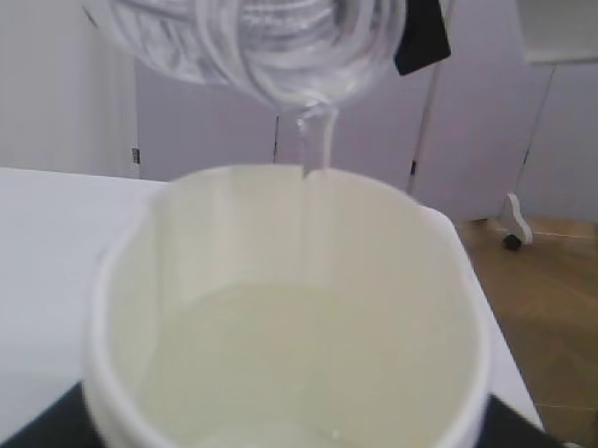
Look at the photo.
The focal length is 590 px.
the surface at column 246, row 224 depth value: 13cm
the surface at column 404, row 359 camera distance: 11cm
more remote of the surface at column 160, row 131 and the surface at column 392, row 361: the surface at column 160, row 131
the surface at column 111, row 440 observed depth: 8cm
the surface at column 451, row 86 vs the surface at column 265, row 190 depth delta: 152cm
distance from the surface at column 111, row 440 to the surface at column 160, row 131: 153cm
